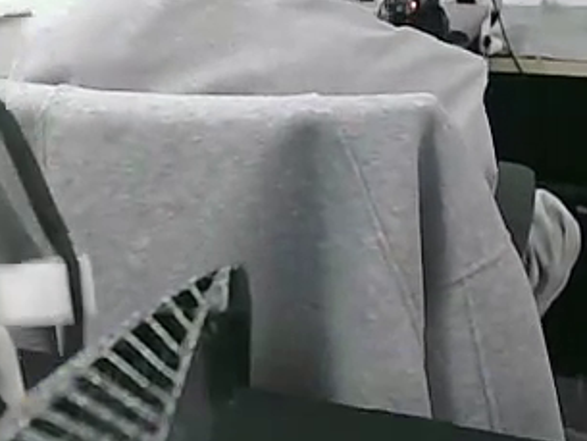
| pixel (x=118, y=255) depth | 23.2 inches |
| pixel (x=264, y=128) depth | 21.2 inches |
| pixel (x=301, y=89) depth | 23.3 inches |
